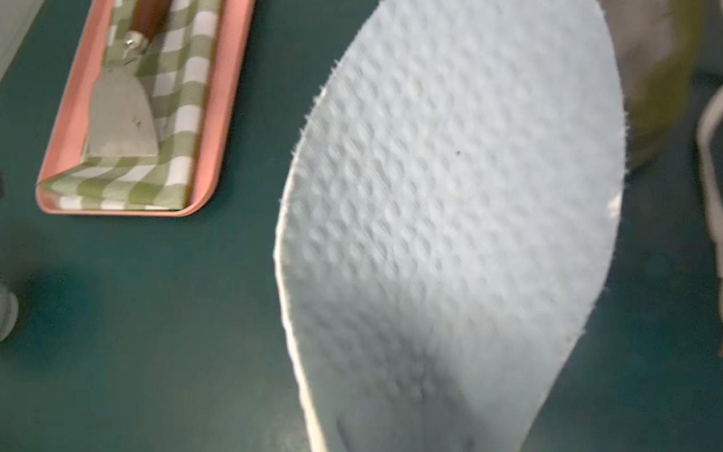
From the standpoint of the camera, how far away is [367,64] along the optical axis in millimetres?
77

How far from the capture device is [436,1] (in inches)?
2.93

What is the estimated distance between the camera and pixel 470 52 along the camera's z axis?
0.240 feet

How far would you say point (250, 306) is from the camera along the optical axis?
0.324 m

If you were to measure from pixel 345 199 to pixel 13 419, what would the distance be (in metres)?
0.473

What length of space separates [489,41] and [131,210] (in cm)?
39.1

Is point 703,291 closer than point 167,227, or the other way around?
point 703,291

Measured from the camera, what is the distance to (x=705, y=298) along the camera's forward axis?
0.212m

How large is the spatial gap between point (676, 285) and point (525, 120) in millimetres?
228

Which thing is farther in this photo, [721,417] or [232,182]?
[232,182]

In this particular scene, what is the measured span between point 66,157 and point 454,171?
0.514 meters

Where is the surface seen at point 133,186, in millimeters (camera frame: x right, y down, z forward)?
(-207, -32, 379)

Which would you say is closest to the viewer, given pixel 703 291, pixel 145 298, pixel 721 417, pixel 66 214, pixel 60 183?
pixel 721 417

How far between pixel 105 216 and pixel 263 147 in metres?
0.183

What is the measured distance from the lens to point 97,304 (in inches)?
15.14

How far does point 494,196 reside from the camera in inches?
2.96

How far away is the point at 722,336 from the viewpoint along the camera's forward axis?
8.02 inches

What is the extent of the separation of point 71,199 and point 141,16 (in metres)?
0.188

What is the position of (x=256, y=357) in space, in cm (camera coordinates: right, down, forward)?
(-8.2, 9.8, 30.9)

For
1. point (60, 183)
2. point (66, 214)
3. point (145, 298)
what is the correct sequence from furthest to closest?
point (66, 214) → point (60, 183) → point (145, 298)

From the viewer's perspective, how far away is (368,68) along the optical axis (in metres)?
0.077

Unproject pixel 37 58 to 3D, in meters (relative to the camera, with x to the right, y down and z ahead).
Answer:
(-0.409, -0.196, 0.546)

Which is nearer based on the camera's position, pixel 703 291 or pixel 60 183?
pixel 703 291
